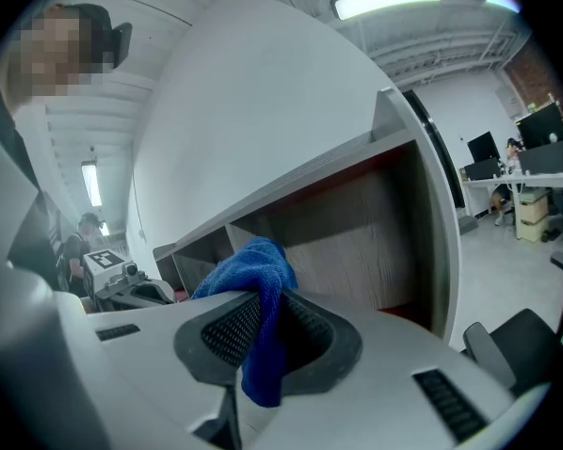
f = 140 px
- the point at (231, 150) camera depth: 351 mm.
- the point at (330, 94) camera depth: 211 mm.
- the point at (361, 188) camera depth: 228 mm.
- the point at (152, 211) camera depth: 835 mm.
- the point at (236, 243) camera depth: 210 mm.
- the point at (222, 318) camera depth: 61 mm.
